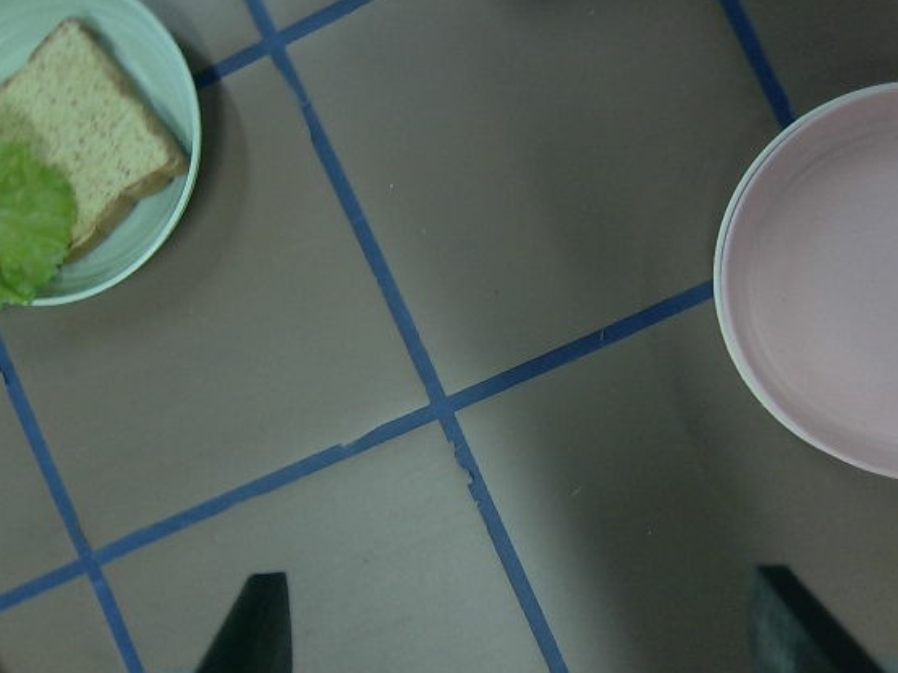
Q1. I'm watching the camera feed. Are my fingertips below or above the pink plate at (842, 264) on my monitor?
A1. Below

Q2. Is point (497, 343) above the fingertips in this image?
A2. Yes

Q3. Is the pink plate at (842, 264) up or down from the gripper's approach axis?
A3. Up

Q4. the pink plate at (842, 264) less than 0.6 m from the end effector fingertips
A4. Yes

